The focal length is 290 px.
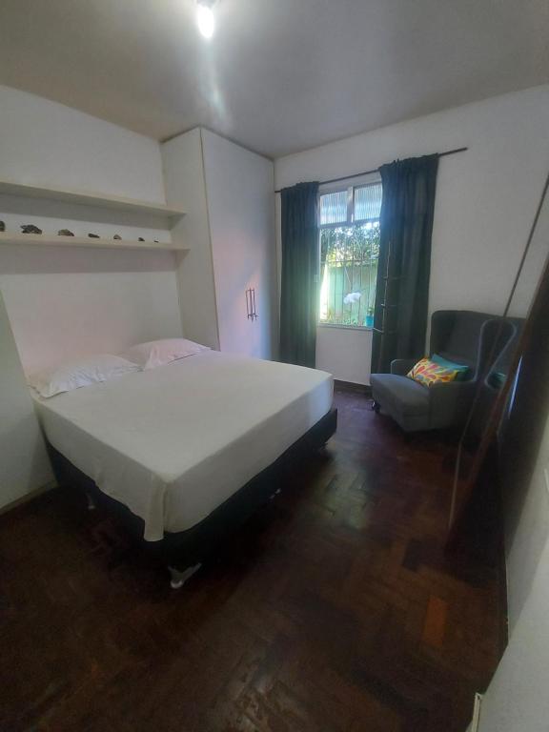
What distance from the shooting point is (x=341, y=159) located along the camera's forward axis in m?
3.11

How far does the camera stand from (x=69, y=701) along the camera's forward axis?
3.31 feet

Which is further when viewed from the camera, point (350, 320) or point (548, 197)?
point (350, 320)

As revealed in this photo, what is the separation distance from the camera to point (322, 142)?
3115 mm

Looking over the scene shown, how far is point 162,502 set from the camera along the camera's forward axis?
4.01 ft

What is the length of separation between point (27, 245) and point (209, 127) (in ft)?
6.21

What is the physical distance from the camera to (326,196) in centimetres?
336

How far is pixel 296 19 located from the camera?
1.58 meters

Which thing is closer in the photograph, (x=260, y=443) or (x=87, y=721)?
(x=87, y=721)

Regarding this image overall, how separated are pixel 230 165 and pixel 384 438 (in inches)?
122

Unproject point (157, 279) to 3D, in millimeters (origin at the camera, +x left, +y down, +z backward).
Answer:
(1273, -940, -3150)

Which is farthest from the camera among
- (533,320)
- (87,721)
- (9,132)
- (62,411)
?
(9,132)

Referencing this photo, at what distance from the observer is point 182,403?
1.88 m

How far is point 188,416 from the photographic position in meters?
1.71

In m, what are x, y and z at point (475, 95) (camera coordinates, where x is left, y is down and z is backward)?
(-1.62, -2.18, -2.33)

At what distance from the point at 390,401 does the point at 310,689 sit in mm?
1975

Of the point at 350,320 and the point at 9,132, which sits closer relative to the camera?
the point at 9,132

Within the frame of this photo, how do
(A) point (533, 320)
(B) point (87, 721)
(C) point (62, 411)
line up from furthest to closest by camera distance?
(C) point (62, 411) → (A) point (533, 320) → (B) point (87, 721)

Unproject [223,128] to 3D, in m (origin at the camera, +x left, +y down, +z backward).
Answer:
(0.48, -2.24, -2.73)

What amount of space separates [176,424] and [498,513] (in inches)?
78.0

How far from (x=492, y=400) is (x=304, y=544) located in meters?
1.65

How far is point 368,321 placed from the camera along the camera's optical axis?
344 centimetres

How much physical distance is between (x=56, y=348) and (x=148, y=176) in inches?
75.2
